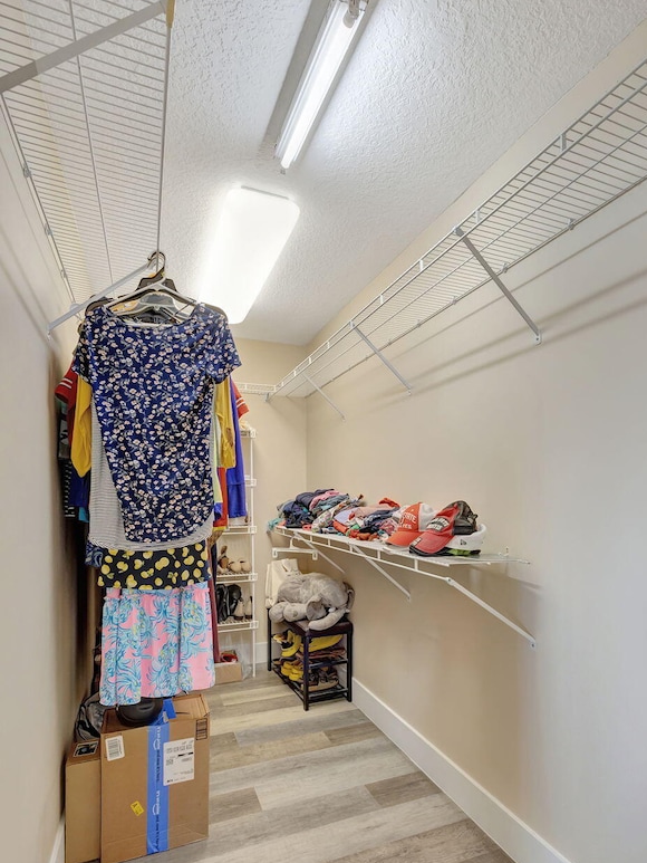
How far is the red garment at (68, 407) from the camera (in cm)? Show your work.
Edges: (71, 365), (70, 446)
Actual size ≈ 28.1 cm
Size in the image = √((71 − 70)² + (446 − 365)²) = 81 px
Focal length ≈ 500 px
Distance = focal length × actual size ÷ size in the image = 500 × 28.1 ÷ 81 = 173.5 cm
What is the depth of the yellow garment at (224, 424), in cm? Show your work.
Edges: (220, 382), (228, 469)
Actual size ≈ 32.8 cm
Size in the image = √((228 − 220)² + (469 − 382)²) = 87 px
Distance = focal length × actual size ÷ size in the image = 500 × 32.8 ÷ 87 = 188.5 cm
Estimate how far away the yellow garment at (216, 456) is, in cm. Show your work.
Edges: (213, 402), (216, 511)
Actual size ≈ 40.1 cm
Size in the image = √((216 − 213)² + (511 − 402)²) = 109 px
Distance = focal length × actual size ÷ size in the image = 500 × 40.1 ÷ 109 = 183.9 cm
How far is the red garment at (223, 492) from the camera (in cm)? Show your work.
Edges: (222, 468), (221, 528)
Actual size ≈ 24.2 cm
Size in the image = √((222 − 221)² + (528 − 468)²) = 60 px
Distance = focal length × actual size ÷ size in the image = 500 × 24.2 ÷ 60 = 201.7 cm
